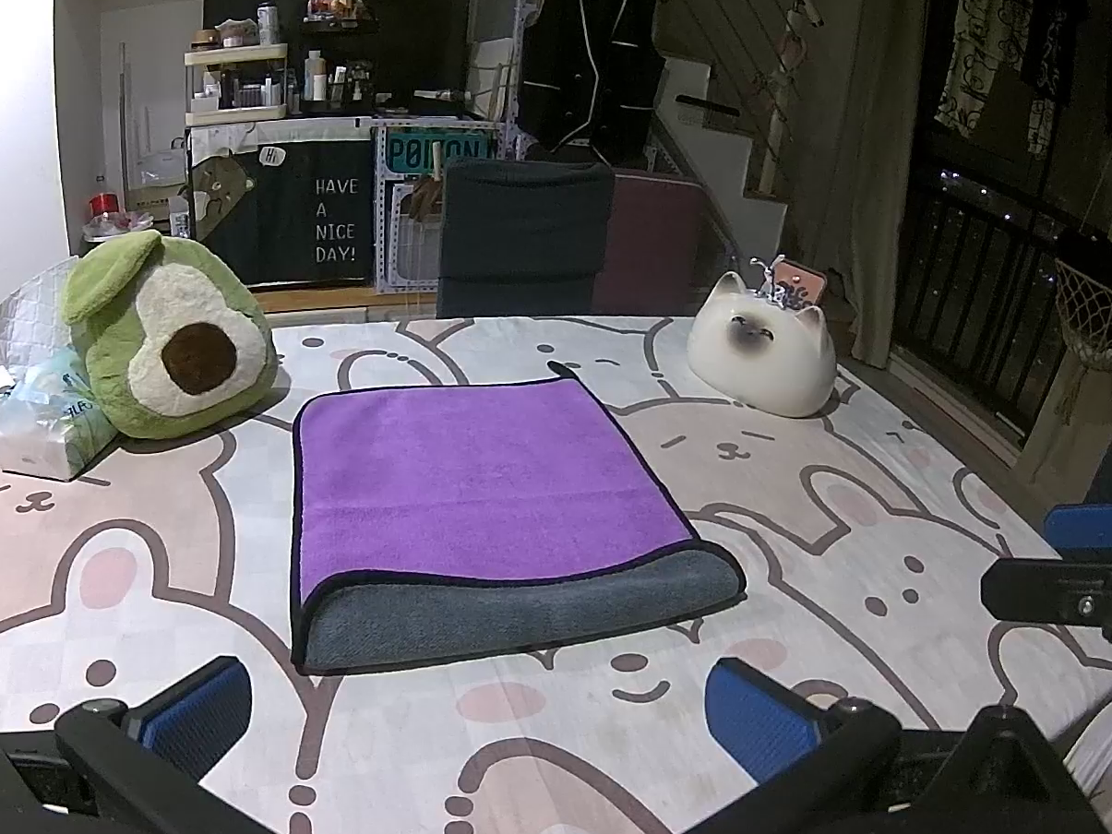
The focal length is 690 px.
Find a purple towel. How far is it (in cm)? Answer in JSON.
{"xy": [470, 485], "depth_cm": 53.2}
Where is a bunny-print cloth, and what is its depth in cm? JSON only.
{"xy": [17, 568], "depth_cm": 41.9}
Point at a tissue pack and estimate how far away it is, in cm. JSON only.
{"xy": [36, 430], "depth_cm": 47.6}
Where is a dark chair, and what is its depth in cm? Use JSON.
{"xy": [526, 236], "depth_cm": 137.5}
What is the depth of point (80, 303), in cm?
48.2
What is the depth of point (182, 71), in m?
1.94
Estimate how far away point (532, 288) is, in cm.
146.2
